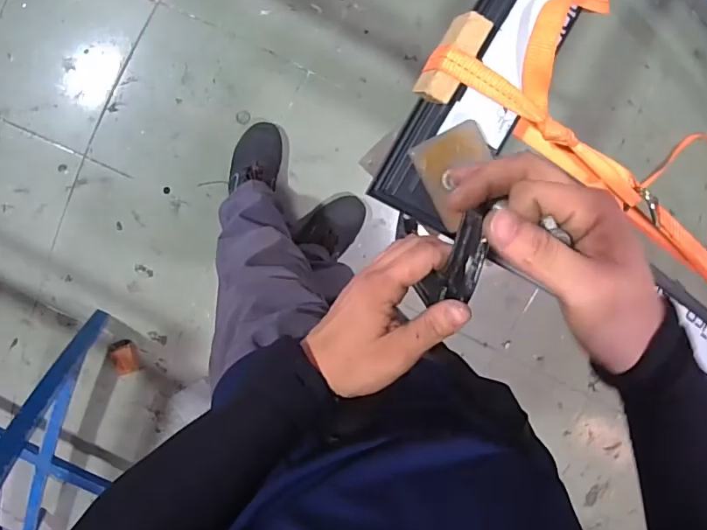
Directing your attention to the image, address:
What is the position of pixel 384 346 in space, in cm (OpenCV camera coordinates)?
(2.1, 5.4, 35.6)

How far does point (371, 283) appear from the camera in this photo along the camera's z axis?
0.367 metres

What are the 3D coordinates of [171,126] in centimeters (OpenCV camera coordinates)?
(-42.5, -32.9, 118.2)

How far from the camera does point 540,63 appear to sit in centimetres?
40.5

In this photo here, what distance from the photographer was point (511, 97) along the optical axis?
0.423 meters

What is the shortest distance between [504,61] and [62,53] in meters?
1.115

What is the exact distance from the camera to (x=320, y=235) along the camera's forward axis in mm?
1238

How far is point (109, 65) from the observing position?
44.06 inches

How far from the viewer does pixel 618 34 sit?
1.261m

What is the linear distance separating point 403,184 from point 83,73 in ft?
3.400

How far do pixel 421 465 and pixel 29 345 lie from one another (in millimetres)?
1356

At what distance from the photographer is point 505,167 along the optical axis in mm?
281

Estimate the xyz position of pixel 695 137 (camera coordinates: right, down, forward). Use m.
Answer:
(1.034, -0.426, 1.386)

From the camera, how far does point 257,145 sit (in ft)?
3.822

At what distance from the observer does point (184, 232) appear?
126.1 cm
